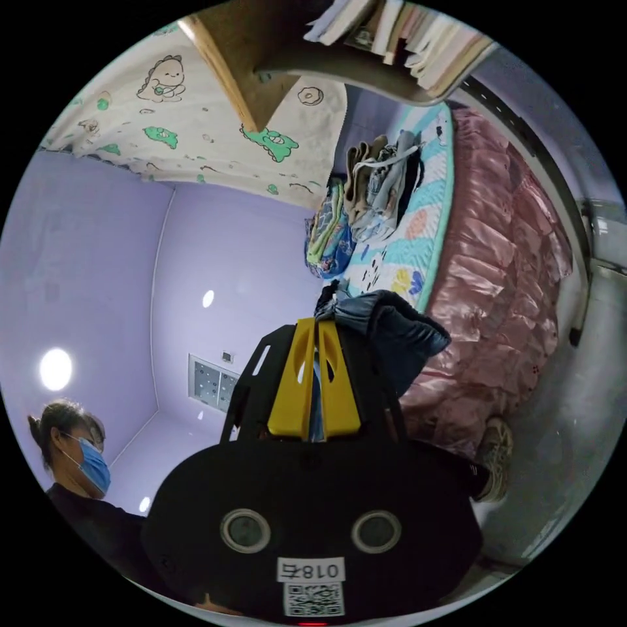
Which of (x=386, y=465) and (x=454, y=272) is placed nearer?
(x=386, y=465)

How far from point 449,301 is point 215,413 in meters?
3.33

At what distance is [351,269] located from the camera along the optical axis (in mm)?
869

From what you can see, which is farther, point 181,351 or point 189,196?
point 181,351

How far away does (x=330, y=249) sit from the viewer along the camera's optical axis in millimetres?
954

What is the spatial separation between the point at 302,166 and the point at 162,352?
9.790 ft

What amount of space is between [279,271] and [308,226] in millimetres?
556

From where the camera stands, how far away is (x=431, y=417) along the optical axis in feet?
1.11

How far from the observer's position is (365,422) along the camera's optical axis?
0.06 metres

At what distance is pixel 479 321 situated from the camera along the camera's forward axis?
27.3cm

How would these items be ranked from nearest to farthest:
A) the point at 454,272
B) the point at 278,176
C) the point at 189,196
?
the point at 454,272 < the point at 278,176 < the point at 189,196

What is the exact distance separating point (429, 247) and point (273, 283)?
5.917ft

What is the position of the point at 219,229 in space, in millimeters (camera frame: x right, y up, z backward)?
(-1071, 1005, -1748)

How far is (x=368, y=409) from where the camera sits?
6.4cm

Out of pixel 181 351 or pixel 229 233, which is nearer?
pixel 229 233

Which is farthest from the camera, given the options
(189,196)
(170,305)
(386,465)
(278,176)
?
(170,305)

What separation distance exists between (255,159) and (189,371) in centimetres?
275.6

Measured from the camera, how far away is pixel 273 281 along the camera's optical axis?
1.93 metres

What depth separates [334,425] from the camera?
60 mm

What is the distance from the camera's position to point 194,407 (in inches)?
99.33

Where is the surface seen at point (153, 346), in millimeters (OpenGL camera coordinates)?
(-2521, -405, -2182)

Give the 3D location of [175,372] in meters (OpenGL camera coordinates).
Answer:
(-2.191, -0.813, -2.319)

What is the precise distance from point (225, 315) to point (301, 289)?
958 millimetres
